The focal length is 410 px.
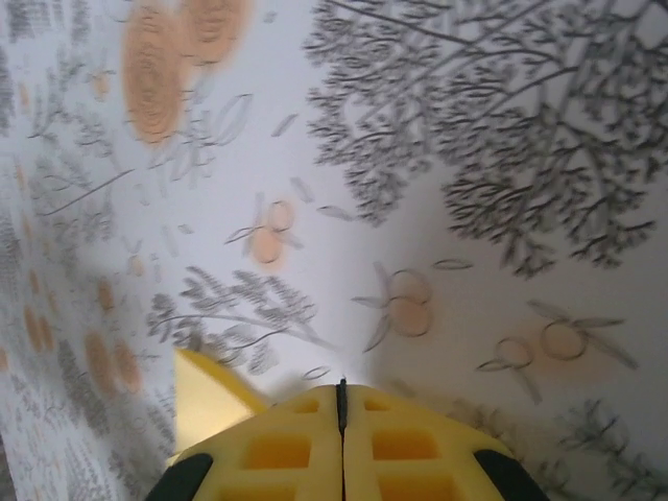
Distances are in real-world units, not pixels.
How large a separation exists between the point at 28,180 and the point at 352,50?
26.8 centimetres

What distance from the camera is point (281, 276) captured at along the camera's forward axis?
114 millimetres

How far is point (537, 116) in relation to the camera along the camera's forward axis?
0.066 metres

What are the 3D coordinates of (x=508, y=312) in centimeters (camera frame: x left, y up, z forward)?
(-3.2, -1.1, 7.5)

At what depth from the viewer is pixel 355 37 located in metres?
0.085

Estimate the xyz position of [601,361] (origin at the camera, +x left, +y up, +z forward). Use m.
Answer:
(-0.043, -0.018, 0.066)

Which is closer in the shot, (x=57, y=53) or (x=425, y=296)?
(x=425, y=296)

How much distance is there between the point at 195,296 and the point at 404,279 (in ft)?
0.293

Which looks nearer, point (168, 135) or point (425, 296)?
point (425, 296)

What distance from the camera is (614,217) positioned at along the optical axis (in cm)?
6.1

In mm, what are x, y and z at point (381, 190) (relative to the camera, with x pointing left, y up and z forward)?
(-10, 13, 88)

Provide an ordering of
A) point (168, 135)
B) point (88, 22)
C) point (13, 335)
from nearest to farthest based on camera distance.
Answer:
point (168, 135)
point (88, 22)
point (13, 335)

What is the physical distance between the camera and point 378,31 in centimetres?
8.1

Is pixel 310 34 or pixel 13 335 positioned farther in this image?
pixel 13 335

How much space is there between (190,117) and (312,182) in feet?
0.185

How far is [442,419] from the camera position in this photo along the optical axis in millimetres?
74

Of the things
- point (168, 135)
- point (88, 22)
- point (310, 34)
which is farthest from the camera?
point (88, 22)

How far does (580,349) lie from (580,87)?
0.138 ft

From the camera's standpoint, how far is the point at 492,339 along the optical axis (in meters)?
0.078

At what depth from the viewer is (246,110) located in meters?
0.111

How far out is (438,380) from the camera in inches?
3.42

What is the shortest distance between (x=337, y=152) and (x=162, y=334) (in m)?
0.122
